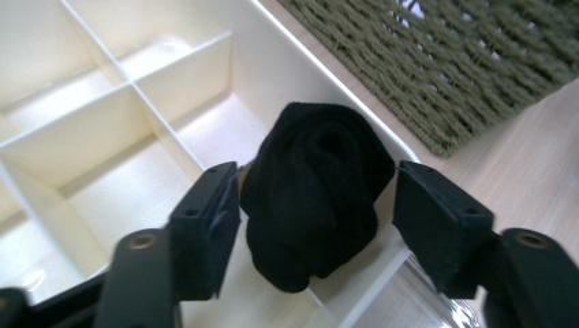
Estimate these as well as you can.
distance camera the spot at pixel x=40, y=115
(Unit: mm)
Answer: About 165mm from the camera.
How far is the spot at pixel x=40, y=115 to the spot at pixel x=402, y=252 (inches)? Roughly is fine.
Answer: That's roughly 8in.
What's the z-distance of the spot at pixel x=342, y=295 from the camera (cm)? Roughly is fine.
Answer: Estimated at 11cm.
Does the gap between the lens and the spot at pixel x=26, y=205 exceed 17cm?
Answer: Nope.
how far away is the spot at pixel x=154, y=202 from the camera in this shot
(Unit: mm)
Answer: It's 160mm away.
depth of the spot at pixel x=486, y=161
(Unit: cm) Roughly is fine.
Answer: Estimated at 22cm.
